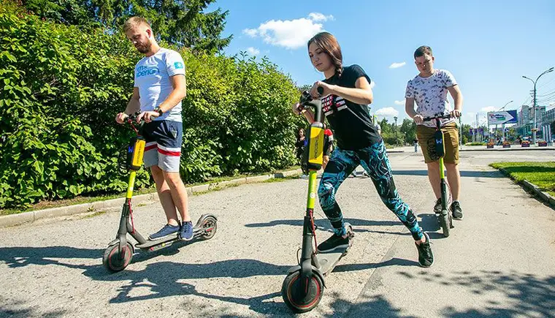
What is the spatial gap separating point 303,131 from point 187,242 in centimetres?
880

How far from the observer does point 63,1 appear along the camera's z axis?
21250 millimetres

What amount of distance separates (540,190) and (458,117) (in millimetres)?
3471

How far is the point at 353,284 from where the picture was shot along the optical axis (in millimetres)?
2777

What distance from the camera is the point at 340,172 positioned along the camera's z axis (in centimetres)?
299

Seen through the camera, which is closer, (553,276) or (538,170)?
(553,276)

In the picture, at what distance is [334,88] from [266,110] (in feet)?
27.6

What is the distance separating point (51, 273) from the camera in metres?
3.16

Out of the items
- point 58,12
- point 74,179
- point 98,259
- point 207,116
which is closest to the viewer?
point 98,259

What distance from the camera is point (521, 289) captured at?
8.52ft

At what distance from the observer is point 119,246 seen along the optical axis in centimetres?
306

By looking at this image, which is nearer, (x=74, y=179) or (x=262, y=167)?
(x=74, y=179)

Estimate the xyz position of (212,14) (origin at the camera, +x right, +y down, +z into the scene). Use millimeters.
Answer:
(-4939, -10994, 27547)

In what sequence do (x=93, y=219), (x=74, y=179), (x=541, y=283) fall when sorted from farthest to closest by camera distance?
(x=74, y=179) → (x=93, y=219) → (x=541, y=283)

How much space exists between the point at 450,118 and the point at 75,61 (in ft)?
19.0

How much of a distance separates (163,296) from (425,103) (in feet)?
12.5

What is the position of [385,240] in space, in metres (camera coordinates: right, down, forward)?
(1.18, 0.89, 3.91)

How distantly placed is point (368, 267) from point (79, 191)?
528 cm

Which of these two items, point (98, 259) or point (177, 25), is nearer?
point (98, 259)

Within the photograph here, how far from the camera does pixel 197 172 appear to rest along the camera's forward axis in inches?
336

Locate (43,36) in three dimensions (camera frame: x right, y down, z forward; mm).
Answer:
(-3696, -1937, 5691)

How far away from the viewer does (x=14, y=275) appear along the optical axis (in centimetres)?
312

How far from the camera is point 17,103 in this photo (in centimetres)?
546
